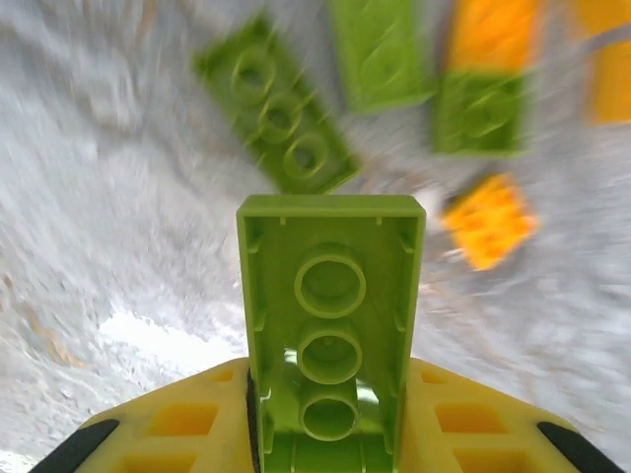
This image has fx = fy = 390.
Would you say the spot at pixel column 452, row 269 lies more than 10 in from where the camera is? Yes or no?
no
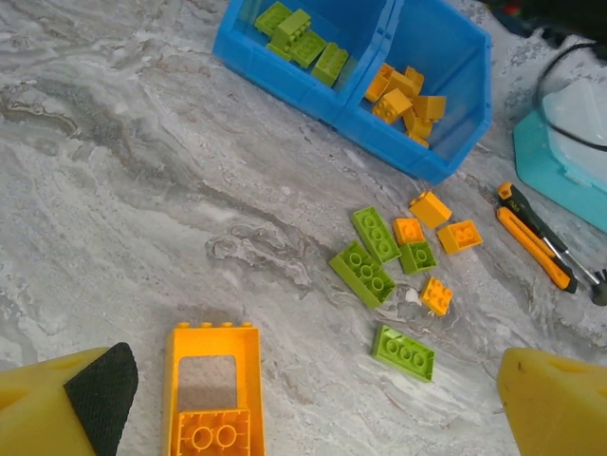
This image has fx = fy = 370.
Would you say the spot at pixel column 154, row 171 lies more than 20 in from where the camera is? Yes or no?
no
